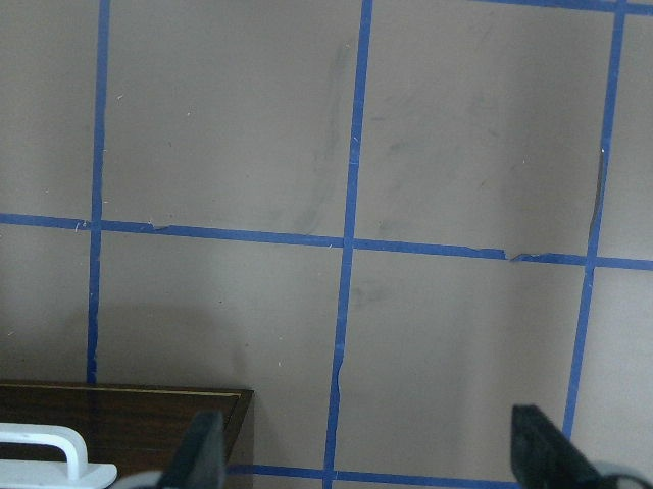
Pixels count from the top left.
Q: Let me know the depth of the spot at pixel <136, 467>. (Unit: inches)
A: Approx. 14.3 in.
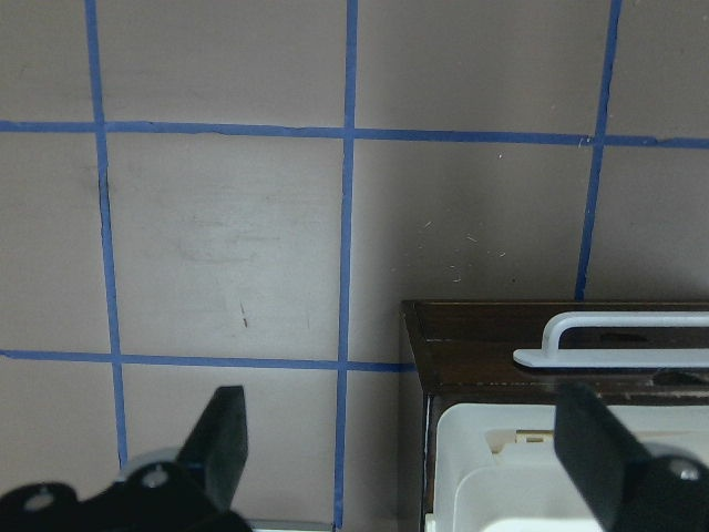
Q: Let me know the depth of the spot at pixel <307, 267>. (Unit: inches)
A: Approx. 21.4 in.
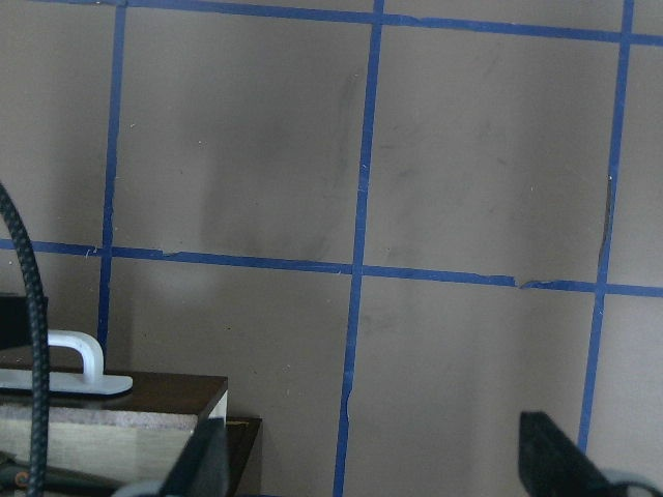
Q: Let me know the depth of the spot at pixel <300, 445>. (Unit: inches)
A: Approx. 18.9 in.
